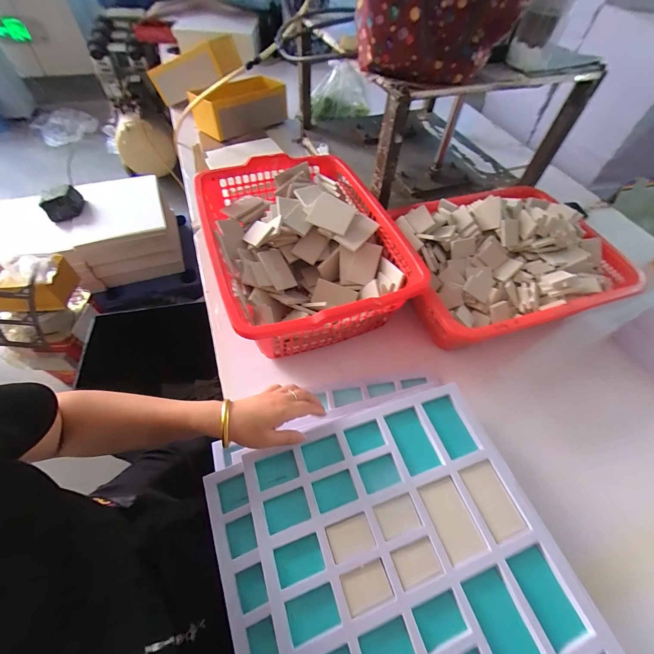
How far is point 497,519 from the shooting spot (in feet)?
1.313

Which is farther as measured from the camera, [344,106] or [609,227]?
[344,106]

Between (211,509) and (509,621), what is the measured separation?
1.220 ft

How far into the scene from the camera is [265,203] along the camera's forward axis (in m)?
0.737

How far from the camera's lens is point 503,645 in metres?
0.336

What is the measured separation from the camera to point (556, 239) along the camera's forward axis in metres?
0.605

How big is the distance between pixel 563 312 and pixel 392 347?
1.008ft

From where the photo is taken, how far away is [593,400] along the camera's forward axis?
22.71 inches

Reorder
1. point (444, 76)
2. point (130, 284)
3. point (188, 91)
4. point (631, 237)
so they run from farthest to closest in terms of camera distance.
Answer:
1. point (130, 284)
2. point (188, 91)
3. point (631, 237)
4. point (444, 76)

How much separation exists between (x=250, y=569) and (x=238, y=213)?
65.3cm

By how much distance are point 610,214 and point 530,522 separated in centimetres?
88.5

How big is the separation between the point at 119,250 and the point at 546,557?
1.657m

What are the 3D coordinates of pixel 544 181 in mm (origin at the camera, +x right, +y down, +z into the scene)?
(656, -438, 927)

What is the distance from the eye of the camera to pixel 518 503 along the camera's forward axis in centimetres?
41.4

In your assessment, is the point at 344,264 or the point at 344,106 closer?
the point at 344,264

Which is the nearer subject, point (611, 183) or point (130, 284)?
point (611, 183)

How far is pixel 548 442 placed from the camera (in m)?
0.543

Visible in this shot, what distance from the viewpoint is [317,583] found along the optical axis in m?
0.353

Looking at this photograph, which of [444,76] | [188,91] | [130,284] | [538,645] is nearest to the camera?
[538,645]

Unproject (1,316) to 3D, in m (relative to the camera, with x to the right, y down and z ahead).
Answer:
(-1.083, -0.037, 1.024)

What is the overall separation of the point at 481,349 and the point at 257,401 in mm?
477

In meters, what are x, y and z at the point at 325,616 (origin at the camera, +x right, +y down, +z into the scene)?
(-0.001, 0.318, 0.339)

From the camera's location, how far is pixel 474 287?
2.078ft
